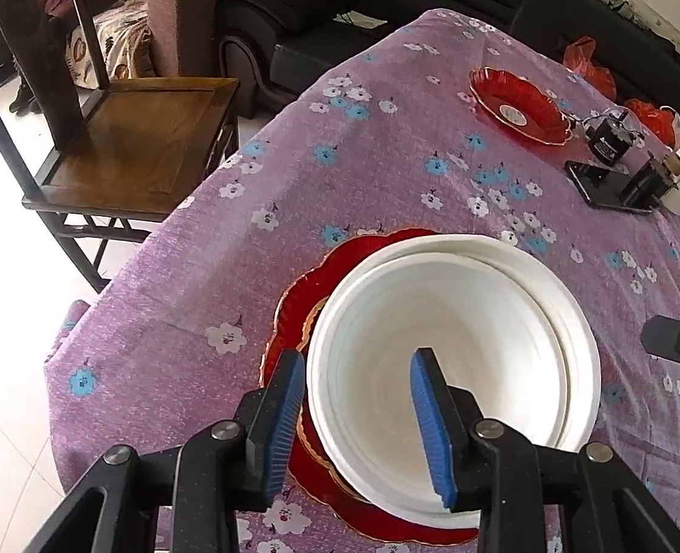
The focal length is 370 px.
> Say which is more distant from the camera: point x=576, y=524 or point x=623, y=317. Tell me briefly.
Point x=623, y=317, I'd say.
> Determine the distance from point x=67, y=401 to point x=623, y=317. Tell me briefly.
About 49.7 centimeters, straight-line.
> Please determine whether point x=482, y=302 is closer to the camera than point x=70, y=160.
Yes
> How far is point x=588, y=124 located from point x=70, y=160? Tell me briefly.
About 98.7 centimeters, straight-line.
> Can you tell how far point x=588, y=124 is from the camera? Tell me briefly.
It's 45.1 centimeters away.
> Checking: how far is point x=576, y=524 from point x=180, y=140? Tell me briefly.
79.8 centimeters
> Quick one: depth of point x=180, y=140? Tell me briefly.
Roughly 67.5 centimeters.
